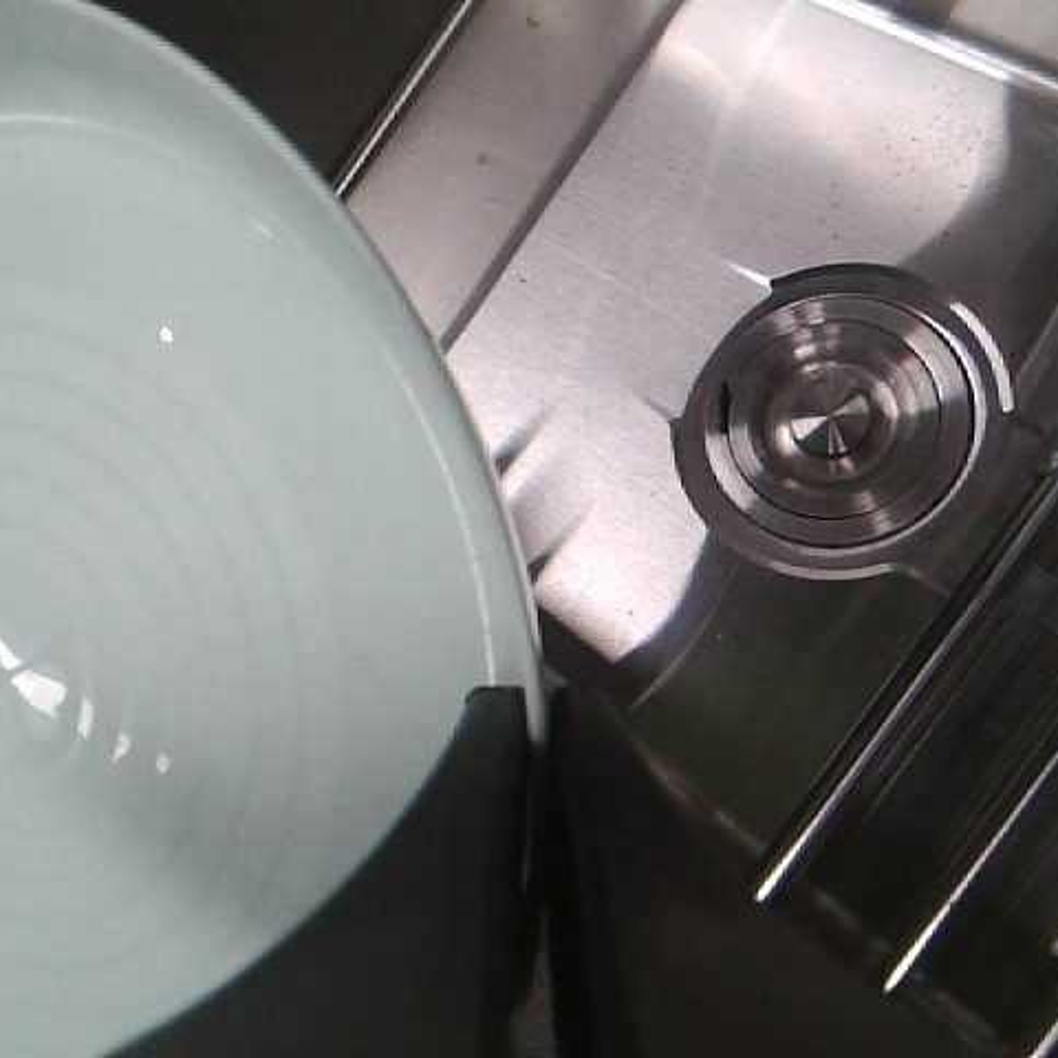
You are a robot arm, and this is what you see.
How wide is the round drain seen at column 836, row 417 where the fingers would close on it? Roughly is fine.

~11 cm.

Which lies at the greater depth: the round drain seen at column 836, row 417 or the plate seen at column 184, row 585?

The round drain.

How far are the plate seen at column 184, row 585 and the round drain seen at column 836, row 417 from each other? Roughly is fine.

~35 cm.

